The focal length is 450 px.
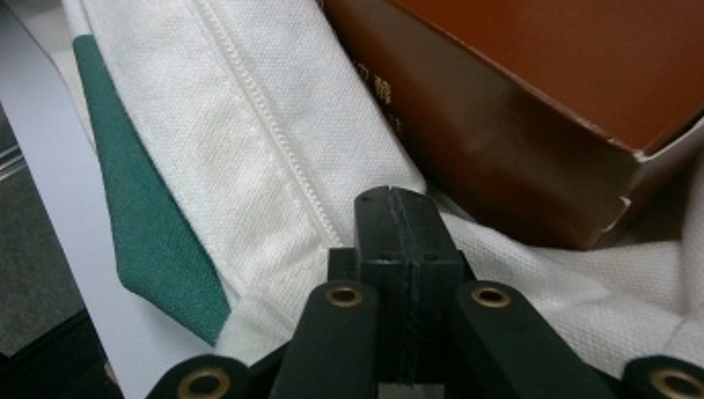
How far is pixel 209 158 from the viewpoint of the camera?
0.373 feet

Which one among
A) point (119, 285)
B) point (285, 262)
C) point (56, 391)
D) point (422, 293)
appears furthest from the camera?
point (56, 391)

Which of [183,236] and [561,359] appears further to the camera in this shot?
[183,236]

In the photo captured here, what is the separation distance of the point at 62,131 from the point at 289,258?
0.395ft

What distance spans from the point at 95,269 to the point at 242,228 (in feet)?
0.211

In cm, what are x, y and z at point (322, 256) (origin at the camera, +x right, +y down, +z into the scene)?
(-0.7, 1.3, 10.1)

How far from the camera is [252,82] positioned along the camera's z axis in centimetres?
13.3

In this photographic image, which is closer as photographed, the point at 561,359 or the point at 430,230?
the point at 561,359

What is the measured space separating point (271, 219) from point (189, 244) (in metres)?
0.022

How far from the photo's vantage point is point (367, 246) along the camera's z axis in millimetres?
81

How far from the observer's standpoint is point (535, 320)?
6.4cm

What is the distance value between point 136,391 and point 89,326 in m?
0.230

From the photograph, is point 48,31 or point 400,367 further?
point 48,31

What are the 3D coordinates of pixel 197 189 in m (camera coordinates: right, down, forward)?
(-0.038, -0.003, 0.110)

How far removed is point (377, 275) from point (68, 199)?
0.407 feet

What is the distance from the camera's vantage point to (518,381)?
53 millimetres

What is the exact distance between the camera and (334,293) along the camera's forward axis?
0.072 meters

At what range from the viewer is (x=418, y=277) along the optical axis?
0.252 feet

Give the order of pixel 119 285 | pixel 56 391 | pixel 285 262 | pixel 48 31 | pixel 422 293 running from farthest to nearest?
1. pixel 56 391
2. pixel 48 31
3. pixel 119 285
4. pixel 285 262
5. pixel 422 293

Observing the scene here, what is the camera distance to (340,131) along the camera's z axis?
118 millimetres

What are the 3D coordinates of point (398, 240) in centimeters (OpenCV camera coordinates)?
(0.9, 0.8, 8.3)

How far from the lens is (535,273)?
0.087 metres
